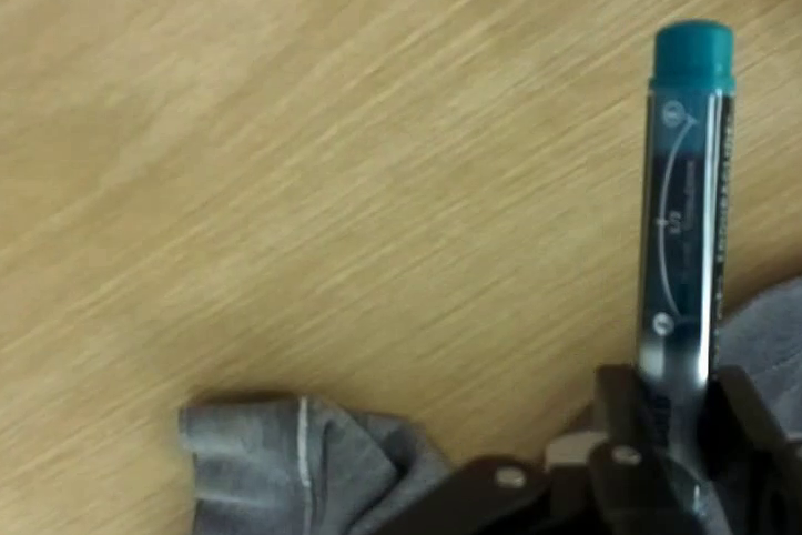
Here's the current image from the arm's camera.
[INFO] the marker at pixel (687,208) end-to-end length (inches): 3.1
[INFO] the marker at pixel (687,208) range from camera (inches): 5.7
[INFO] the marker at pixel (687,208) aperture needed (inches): 0.6
